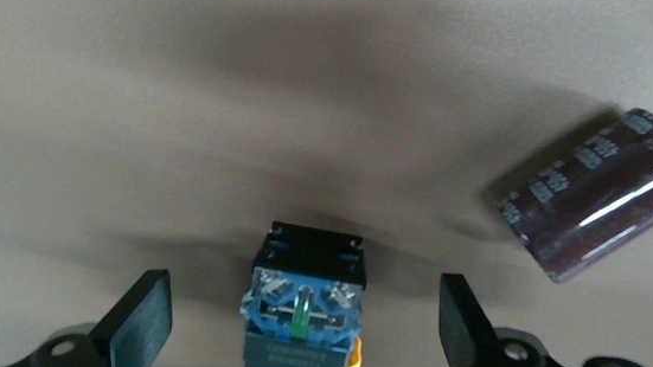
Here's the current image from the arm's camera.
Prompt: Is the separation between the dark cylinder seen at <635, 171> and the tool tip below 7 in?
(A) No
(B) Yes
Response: (B)

